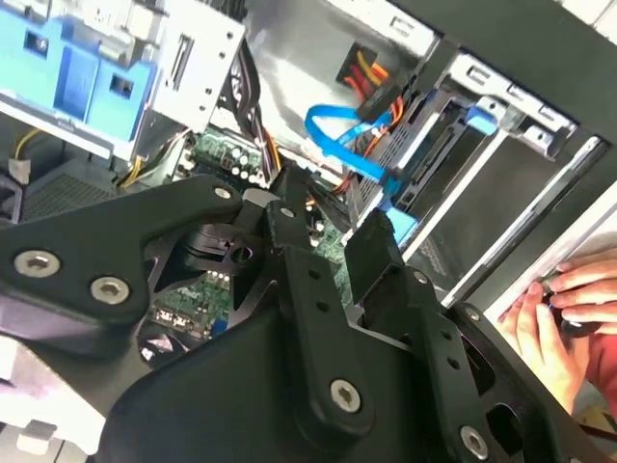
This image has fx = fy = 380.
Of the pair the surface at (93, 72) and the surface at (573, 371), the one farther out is the surface at (573, 371).
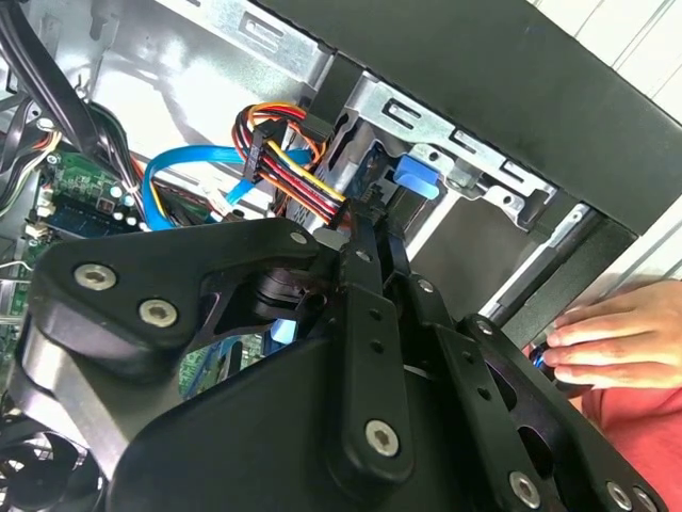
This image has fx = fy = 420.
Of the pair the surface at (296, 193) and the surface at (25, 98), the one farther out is the surface at (25, 98).
